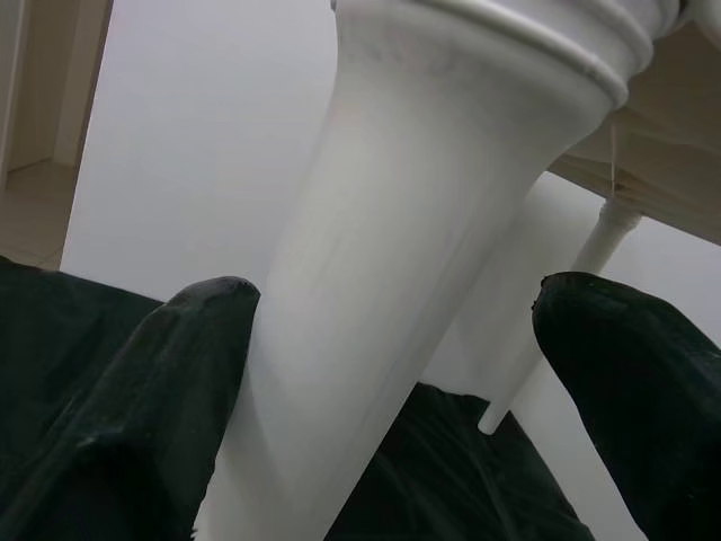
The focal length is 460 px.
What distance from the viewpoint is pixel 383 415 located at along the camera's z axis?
8.4cm

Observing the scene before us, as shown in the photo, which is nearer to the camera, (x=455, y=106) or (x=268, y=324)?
(x=455, y=106)

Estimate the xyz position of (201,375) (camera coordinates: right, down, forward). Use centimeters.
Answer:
(-2.3, 1.5, 6.6)

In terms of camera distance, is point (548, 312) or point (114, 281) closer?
point (548, 312)

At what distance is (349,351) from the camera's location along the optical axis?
0.07 meters

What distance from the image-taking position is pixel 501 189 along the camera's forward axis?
0.224ft

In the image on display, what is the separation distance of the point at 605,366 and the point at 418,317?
1.25 inches

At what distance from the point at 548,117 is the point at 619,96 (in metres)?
0.01

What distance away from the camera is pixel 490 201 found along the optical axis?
0.224 feet

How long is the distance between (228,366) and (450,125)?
51 millimetres

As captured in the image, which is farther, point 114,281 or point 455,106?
point 114,281

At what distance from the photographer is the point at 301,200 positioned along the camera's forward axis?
0.08 m

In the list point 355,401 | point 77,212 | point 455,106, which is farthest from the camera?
point 77,212

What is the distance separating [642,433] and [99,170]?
1.887 ft

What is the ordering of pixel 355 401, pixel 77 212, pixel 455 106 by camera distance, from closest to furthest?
1. pixel 455 106
2. pixel 355 401
3. pixel 77 212

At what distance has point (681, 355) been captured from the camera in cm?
6.2

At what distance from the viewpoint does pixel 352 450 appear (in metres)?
0.08

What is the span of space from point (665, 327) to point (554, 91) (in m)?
0.04

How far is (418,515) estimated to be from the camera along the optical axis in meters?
0.51

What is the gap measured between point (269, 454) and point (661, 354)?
64 mm

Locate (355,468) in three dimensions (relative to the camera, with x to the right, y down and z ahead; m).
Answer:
(-0.002, 0.038, 0.088)

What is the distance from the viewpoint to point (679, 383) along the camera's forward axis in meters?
0.06

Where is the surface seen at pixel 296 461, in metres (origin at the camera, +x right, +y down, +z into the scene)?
(-0.012, 0.034, 0.081)
